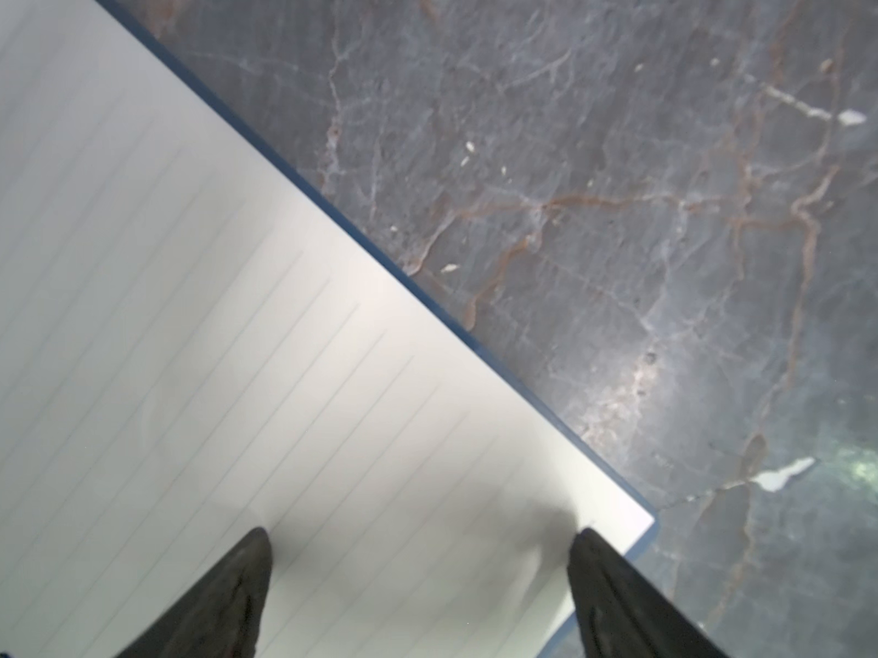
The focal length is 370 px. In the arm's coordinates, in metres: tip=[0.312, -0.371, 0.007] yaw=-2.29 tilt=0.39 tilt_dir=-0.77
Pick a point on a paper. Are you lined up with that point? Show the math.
Paper: pixel (156, 341)
Spot straight below the gripper: (423, 534)
Offset right in the image ~ -0.068 m
Offset up in the image ~ 0.048 m
Image right, in the arm's axes = (cos(yaw), sin(yaw)) = (cos(-2.29), sin(-2.29)) = (-0.659, -0.752)
Image up, in the arm's axes = (-sin(yaw), cos(yaw)) = (0.752, -0.659)
Move = offset right * image right + offset up * image up = -0.068 * (-0.659, -0.752) + 0.048 * (0.752, -0.659) = (0.081, 0.020) m
New position = tip + move = (0.312, -0.371) + (0.081, 0.020) = (0.393, -0.351) m
Length of the move = sqrt(0.081**2 + 0.020**2) = 0.083 m
Lined up (within 0.02 m)? 0.083 >= 0.02, so no
